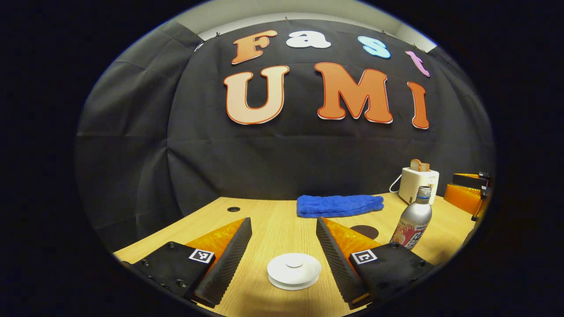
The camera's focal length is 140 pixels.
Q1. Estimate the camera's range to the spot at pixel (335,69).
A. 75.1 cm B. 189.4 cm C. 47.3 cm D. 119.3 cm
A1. C.

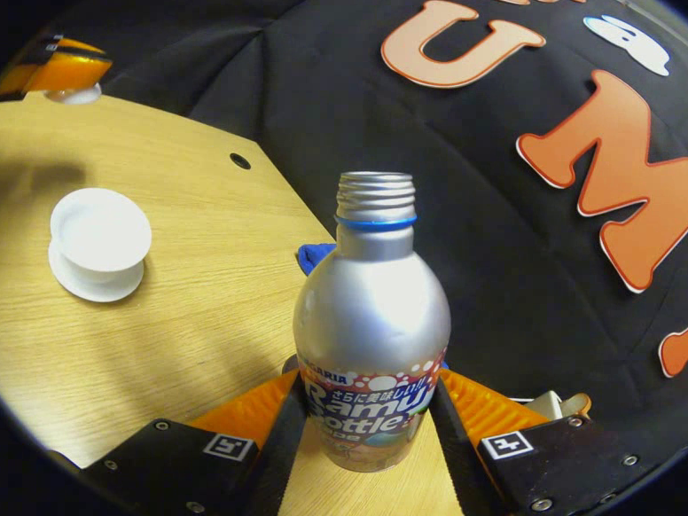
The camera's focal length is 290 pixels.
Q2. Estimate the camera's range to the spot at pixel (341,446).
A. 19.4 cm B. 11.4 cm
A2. B.

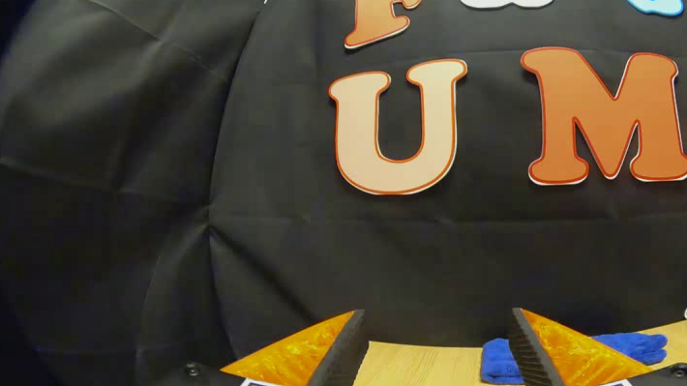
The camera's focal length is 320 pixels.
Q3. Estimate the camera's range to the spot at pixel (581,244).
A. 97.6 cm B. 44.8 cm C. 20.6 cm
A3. B.

